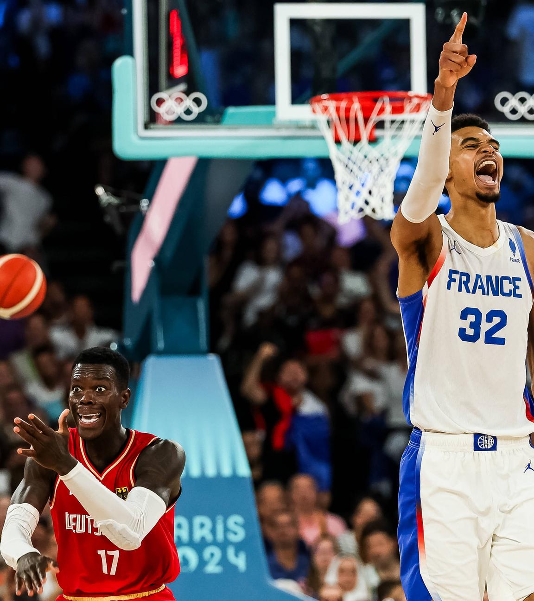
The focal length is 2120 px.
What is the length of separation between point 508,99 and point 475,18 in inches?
22.6

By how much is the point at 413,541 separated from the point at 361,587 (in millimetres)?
6615

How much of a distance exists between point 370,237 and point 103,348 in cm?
1295

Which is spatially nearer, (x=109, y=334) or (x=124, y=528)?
(x=124, y=528)

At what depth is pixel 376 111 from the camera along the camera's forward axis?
11.9 m

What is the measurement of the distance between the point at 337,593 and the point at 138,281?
3.96 m

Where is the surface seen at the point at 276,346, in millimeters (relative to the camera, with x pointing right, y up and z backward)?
(89, -406, -18812)

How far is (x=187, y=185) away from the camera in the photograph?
12766 millimetres

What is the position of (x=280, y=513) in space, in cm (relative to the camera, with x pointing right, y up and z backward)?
(9, -151, -1503)

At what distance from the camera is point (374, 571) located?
13969 mm

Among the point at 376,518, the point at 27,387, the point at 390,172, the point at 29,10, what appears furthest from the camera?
the point at 29,10

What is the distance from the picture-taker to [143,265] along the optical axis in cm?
1593

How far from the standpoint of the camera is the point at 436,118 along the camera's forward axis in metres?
6.83

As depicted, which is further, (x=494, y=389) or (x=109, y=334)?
(x=109, y=334)

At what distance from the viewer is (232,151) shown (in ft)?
39.5

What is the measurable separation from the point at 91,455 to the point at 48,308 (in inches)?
458

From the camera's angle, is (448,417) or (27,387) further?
(27,387)

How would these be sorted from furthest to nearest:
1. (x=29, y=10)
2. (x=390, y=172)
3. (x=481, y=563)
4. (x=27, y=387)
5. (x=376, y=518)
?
1. (x=29, y=10)
2. (x=27, y=387)
3. (x=376, y=518)
4. (x=390, y=172)
5. (x=481, y=563)

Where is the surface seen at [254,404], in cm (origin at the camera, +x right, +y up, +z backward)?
(-10, -88, -1791)

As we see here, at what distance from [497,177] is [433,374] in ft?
2.46

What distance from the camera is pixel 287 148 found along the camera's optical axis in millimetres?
11953

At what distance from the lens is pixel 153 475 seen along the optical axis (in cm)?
790

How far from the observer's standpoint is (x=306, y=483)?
15500mm
